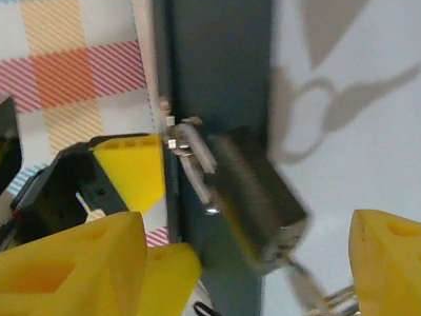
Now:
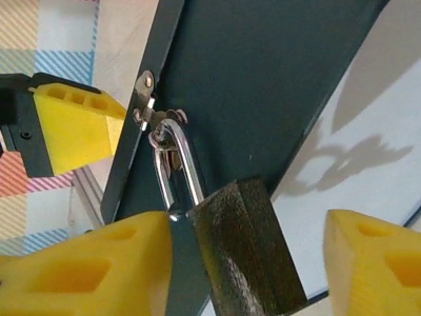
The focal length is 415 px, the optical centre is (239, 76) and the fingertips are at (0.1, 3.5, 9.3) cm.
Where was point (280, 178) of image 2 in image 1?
[268, 121]
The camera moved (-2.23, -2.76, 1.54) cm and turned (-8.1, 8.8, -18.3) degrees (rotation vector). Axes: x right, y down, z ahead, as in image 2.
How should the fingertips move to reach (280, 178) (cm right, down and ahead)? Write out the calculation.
Match in image 1: (268, 121)
Lens distortion: small
Without the rotation = (268, 121) rotated by (8.1, -8.8, 18.3) degrees = (199, 60)
Parallax in y = 60 - 178 = -118 px
Pixels from centre = 60 - 76 = -16 px
Depth = (focal length * move down - pixels from centre * move ahead) / parallax = (415 * (-2.76) - (-16) * 1.54) / (-118) = (-1145.4 - (-24.64)) / (-118) = -1120.76 / (-118) = 9.5 cm
Right of the camera = (x - centre x) * depth / focal length = (280 - 239) * 9.5 / 415 = 0.9 cm
Down from the camera = (y - centre y) * depth / focal length = (178 - 76) * 9.5 / 415 = 2.3 cm
Offset = (right, down, depth) - fingertips = (0.9, 2.3, 9.5) - (0.1, 3.5, 9.3) = (0.8, -1.2, 0.2) cm
Would the fingertips close on that exact spot? maybe
